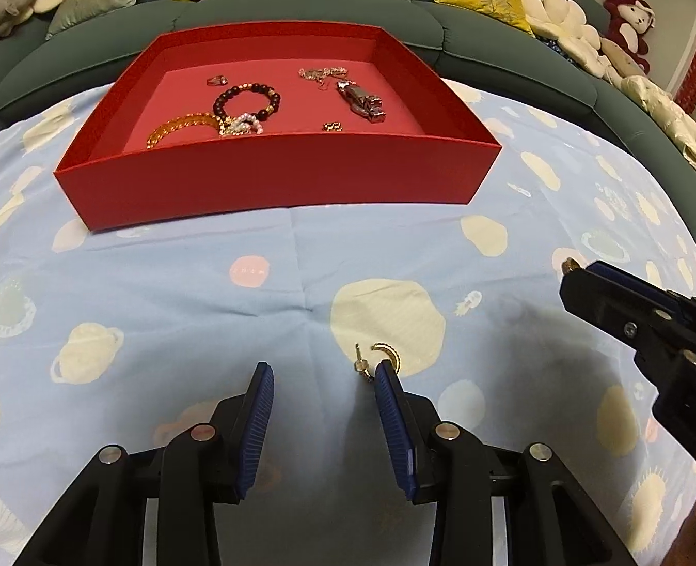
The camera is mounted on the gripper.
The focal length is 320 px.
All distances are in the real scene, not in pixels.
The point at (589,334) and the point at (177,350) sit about 23.1 centimetres from each other.
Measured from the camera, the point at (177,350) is 12.1 centimetres away.
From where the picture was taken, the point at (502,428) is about 12.3 centimetres away.
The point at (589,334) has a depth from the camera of 15.9 centimetres.
